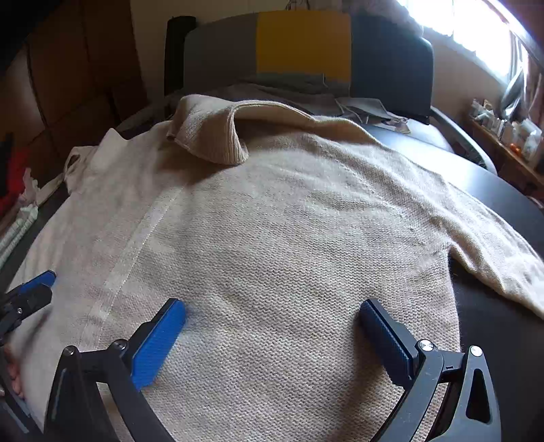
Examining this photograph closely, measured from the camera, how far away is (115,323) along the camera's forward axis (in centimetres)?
10.9

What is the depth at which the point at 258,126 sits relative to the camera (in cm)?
24.0

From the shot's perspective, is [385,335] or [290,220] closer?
[385,335]

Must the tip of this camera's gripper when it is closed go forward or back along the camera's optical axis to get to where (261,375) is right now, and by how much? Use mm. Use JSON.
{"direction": "back", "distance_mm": 35}

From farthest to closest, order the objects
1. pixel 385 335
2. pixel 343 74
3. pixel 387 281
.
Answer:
pixel 343 74 → pixel 387 281 → pixel 385 335

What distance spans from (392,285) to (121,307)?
0.191 meters

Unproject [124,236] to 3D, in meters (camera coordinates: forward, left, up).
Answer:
(0.163, 0.134, 0.000)

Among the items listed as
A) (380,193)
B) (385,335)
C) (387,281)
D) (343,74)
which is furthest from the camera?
(343,74)

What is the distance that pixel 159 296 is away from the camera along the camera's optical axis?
12.6 cm

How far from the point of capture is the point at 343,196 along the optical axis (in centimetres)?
17.0

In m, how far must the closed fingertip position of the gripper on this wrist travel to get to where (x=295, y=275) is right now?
0.019

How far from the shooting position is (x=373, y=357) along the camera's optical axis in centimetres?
9.4

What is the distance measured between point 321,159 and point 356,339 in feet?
0.562

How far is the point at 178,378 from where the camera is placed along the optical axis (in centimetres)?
9.2

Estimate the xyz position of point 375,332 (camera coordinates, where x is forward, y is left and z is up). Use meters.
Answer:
(0.093, -0.056, -0.051)

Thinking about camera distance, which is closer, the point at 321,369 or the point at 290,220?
the point at 321,369

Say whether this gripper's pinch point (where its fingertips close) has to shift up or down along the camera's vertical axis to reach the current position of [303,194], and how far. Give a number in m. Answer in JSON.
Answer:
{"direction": "up", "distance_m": 0.072}

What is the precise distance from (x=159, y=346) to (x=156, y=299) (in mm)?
51

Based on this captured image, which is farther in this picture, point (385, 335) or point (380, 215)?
point (380, 215)

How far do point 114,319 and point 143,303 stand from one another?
1.16 inches

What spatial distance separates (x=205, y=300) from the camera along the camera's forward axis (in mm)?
123

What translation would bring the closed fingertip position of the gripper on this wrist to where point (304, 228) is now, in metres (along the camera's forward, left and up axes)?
(0.023, -0.025, 0.042)

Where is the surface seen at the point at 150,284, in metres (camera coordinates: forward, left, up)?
(0.132, 0.086, -0.035)

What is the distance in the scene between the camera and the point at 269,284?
0.415 ft

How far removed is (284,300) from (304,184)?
106mm

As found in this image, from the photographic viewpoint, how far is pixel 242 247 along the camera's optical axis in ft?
0.470

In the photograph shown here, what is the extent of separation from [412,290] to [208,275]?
0.461 feet
